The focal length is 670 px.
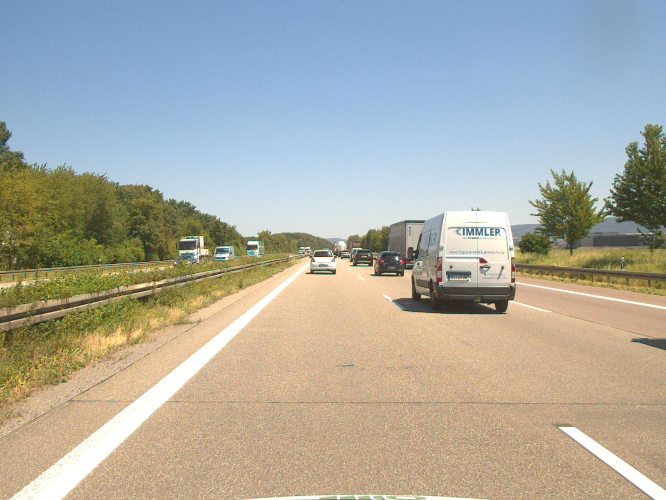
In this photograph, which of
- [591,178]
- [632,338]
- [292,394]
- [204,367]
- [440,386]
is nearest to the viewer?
[292,394]

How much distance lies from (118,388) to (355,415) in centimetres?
276

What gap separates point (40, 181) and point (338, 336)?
61381mm

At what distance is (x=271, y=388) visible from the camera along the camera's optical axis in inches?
286

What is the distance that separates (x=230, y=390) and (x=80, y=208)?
75821 mm

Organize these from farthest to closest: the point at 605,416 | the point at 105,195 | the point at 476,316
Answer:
the point at 105,195
the point at 476,316
the point at 605,416

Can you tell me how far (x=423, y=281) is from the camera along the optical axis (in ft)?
64.2

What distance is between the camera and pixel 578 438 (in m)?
5.46

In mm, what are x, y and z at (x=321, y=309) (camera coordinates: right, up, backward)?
(-298, -1419, -16918)

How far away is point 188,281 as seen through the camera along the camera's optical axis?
66.9 ft

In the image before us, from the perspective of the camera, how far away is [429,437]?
5450 mm

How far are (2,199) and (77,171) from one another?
15281 mm

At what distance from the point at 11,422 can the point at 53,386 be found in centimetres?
159

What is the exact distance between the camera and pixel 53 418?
5.82 metres

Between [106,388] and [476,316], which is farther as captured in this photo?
[476,316]

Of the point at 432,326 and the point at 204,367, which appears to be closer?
the point at 204,367

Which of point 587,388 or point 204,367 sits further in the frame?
point 204,367

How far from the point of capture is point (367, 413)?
20.5ft

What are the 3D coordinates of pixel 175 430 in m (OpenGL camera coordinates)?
(-1.31, -1.44, -5.63)

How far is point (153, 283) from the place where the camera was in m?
16.4

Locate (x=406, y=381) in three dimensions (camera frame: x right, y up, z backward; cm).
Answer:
(84, -144, -770)

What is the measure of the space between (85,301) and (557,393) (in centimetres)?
836

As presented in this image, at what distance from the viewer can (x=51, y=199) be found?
7054 cm
